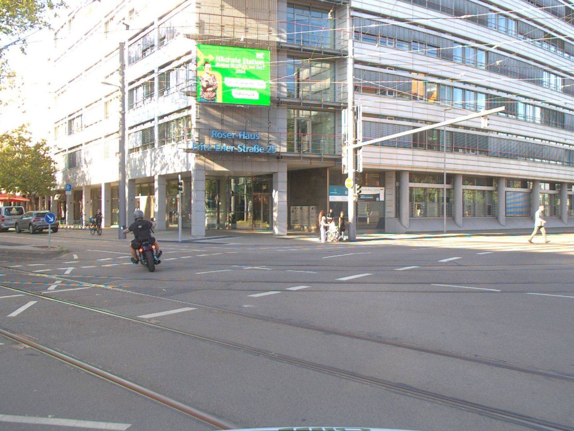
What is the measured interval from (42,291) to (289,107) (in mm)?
28496

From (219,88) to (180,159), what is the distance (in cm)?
546

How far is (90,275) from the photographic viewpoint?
44.3 ft

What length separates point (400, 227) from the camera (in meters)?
41.2

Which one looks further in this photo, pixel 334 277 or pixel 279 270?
pixel 279 270

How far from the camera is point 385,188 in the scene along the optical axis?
42.2 meters

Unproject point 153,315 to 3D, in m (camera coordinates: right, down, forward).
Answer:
(-1.91, 1.36, 8.29)

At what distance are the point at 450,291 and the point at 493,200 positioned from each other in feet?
135

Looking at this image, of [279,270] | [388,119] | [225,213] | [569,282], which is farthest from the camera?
[225,213]

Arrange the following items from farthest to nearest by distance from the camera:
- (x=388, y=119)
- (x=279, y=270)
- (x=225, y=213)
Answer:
1. (x=225, y=213)
2. (x=388, y=119)
3. (x=279, y=270)

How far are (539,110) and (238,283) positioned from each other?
1874 inches

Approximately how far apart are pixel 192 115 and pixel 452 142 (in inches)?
785

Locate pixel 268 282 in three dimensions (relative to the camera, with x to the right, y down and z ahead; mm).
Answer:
(-393, 1337, 12089)

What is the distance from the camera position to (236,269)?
14527 mm

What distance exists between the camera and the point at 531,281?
37.0ft

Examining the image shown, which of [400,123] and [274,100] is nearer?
[274,100]

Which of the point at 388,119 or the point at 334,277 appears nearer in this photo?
the point at 334,277

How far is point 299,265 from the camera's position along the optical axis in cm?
1615

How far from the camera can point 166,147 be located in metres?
39.1

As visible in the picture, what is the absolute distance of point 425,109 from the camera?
4166 centimetres

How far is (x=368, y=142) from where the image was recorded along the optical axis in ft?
113

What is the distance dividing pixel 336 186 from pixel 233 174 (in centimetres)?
718

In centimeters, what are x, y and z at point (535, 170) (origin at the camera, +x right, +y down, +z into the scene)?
(2183, -381, 5069)
